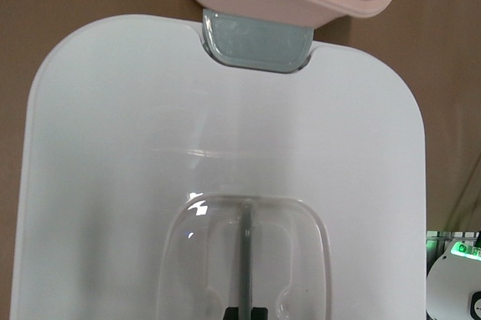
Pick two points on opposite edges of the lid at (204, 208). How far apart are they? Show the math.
Actual size ≈ 22.9 cm
Opposite edges: (18, 208), (425, 210)
Size in pixels = √((425 − 18)² + (210 − 208)²) = 407 px
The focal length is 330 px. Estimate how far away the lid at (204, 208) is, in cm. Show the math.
Distance = focal length × actual size ÷ size in pixels = 330 × 22.9 ÷ 407 = 18.6 cm
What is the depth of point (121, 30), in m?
0.17
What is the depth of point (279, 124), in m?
0.20
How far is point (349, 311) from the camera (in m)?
0.21
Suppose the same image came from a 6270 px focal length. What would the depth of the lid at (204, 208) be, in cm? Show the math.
Distance = focal length × actual size ÷ size in pixels = 6270 × 22.9 ÷ 407 = 352.8 cm
